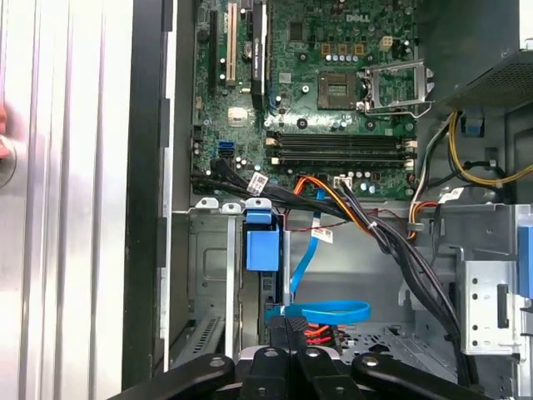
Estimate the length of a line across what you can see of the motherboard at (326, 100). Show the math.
Real size ≈ 23.5 cm
Edge pixels: (194, 100), (408, 100)
Size in the image = 408 - 194 = 214 px
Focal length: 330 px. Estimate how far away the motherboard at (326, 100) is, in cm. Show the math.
Distance from the camera = focal length * real size / size in the image = 330 * 23.5 / 214 = 36.2 cm
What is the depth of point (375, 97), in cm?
35.7
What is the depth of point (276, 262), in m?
0.22
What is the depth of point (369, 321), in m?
0.37
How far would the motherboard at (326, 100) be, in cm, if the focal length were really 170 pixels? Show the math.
Distance from the camera = focal length * real size / size in the image = 170 * 23.5 / 214 = 18.7 cm
